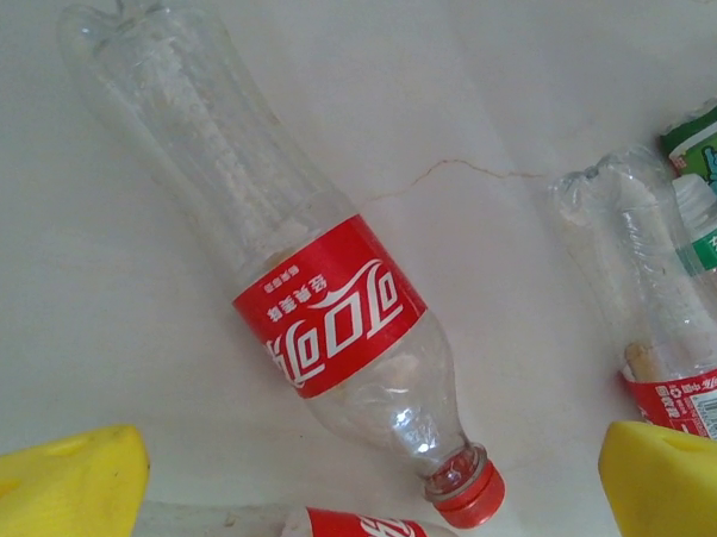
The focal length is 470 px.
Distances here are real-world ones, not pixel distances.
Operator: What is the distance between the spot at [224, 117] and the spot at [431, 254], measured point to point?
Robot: approximately 4.9 inches
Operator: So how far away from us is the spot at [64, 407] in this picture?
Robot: approximately 7.0 inches
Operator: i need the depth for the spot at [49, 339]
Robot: approximately 7.1 inches
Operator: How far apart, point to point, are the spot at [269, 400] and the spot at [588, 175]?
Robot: approximately 7.8 inches
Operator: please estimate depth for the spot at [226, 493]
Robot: approximately 7.4 inches
